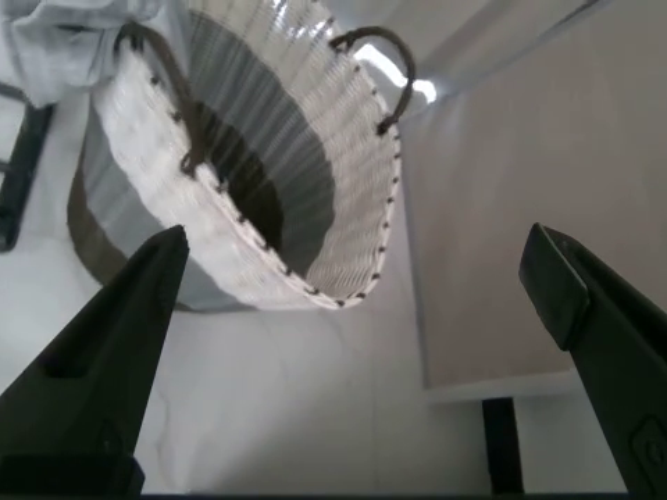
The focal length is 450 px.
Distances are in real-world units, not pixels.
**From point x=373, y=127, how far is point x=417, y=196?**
67 cm

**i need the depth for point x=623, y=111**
93 cm

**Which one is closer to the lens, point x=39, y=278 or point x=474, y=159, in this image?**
point x=39, y=278

